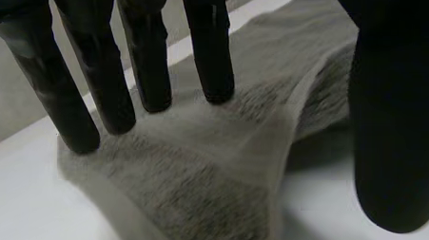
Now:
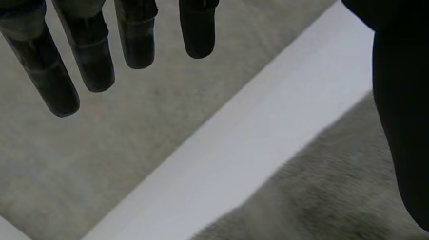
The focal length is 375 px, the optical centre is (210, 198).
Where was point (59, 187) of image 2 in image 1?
out of view
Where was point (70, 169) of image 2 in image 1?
out of view
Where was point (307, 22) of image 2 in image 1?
out of view
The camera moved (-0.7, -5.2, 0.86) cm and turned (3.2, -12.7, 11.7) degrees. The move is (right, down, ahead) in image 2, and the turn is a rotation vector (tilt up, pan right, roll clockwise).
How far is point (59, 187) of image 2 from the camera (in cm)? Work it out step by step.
Match in image 1: out of view, so can't triangulate
Estimated depth ≈ 68.5 cm
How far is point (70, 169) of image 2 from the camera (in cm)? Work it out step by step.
Match in image 1: out of view, so can't triangulate
Estimated depth ≈ 67.9 cm
